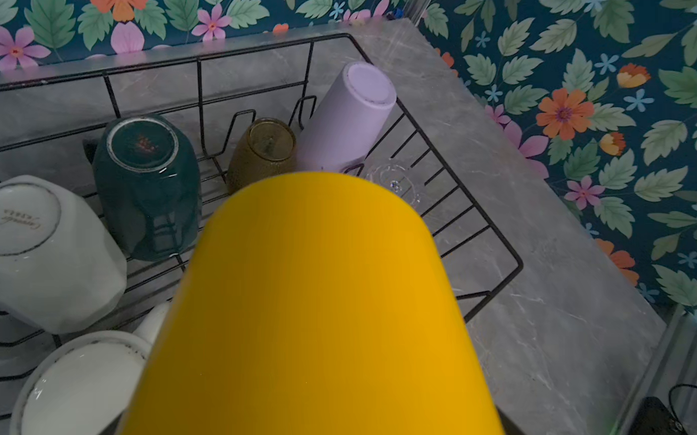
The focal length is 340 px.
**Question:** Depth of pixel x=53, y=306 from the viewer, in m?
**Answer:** I'd say 0.21 m.

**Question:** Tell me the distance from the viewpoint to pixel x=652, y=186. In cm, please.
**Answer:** The camera is 61 cm from pixel x=652, y=186.

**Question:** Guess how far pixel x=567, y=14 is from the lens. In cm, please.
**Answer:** 61 cm from the camera.

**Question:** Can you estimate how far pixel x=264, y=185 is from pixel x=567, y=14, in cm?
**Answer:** Close to 71 cm.

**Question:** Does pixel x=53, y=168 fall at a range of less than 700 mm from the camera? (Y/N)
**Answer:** Y

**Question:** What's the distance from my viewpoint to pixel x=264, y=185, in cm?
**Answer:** Close to 9 cm.

